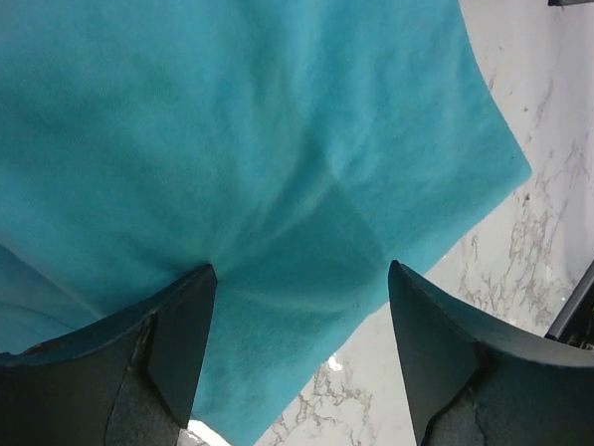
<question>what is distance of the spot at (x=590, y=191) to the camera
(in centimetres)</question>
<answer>43.0</answer>
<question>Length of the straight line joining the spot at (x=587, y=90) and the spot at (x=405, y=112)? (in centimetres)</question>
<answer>30.7</answer>
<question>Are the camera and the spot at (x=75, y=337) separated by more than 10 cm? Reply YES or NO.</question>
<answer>NO</answer>
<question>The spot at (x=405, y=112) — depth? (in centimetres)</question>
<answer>15.9</answer>
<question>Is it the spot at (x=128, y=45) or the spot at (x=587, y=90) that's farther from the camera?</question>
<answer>spot at (x=587, y=90)</answer>
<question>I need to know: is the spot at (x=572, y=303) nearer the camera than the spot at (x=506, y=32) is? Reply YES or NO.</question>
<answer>NO</answer>
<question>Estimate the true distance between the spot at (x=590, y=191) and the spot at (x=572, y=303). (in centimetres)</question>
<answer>15.4</answer>
